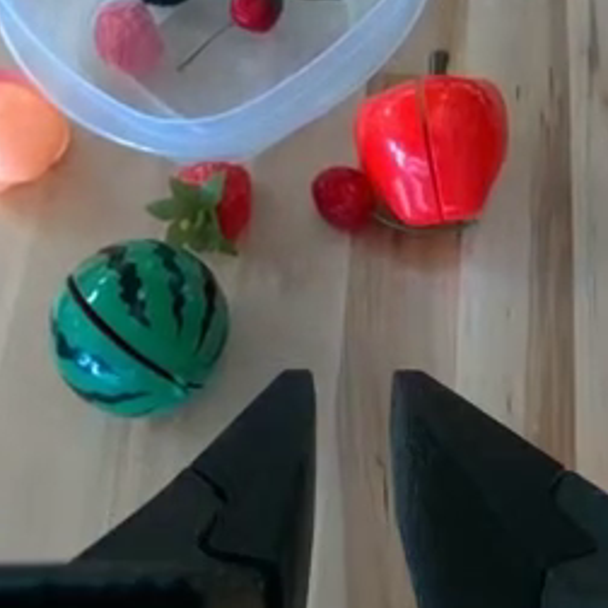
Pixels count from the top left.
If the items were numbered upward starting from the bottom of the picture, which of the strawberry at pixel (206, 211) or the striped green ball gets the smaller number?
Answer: The striped green ball
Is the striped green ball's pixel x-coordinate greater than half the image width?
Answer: No
